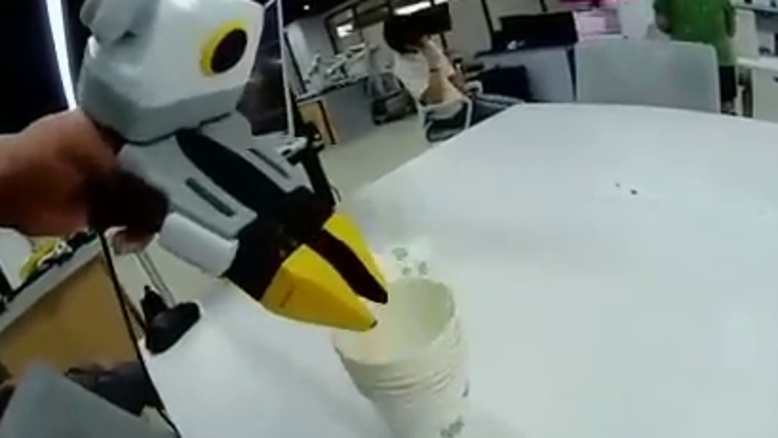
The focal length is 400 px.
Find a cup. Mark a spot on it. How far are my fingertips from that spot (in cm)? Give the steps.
Where the fingertips would meet: pixel (423, 434), depth ≈ 12.8 cm
Cup: pixel (408, 364), depth ≈ 20.8 cm
Ahead = object depth - fingertip depth = 20.8 - 12.8 = 8.0 cm
Right of the fingertips ≈ -0.2 cm
Down from the fingertips ≈ -0.6 cm
Distance = √(ahead² + right² + down²) = √(8.0² + (-0.2)² + (-0.6)²) = 8.0 cm
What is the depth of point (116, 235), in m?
0.180
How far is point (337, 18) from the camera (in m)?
5.007
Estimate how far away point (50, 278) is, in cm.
131.1
